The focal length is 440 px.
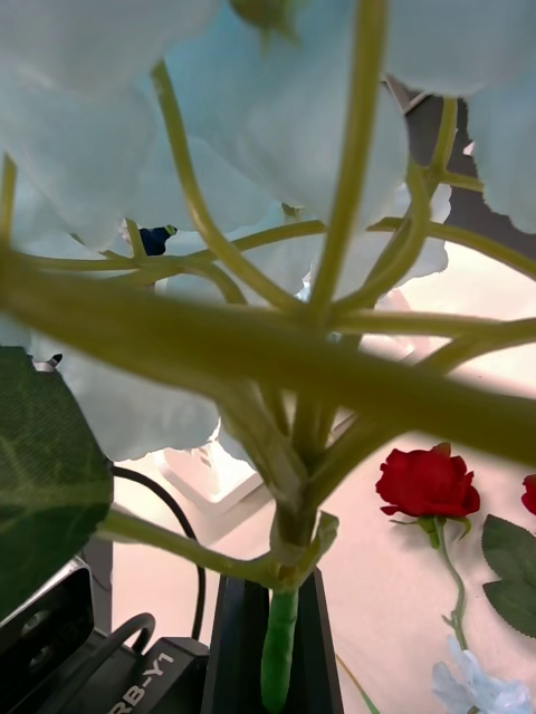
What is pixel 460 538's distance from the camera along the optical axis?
15.64 inches

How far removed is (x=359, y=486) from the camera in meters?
0.50

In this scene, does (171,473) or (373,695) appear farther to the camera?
(171,473)

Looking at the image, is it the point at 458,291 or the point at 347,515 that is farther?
the point at 458,291

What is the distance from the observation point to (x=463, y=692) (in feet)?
1.07

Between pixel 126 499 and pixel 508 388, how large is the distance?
61.4cm

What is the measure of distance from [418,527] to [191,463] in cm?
30.6

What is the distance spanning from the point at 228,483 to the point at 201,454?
6.7 centimetres

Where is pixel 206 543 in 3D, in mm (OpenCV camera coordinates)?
(-75, 246, 580)

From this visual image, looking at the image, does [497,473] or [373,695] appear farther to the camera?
[497,473]

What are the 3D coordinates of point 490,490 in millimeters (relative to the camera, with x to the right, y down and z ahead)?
(216, 125, 411)

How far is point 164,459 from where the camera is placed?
55.9 centimetres

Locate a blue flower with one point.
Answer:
(278, 99)

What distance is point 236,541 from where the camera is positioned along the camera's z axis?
0.55 metres

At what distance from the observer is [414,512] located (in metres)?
0.40

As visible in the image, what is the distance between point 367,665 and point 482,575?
0.13m

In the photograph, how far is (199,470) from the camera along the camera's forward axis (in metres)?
0.61

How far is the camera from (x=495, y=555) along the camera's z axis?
1.183 feet
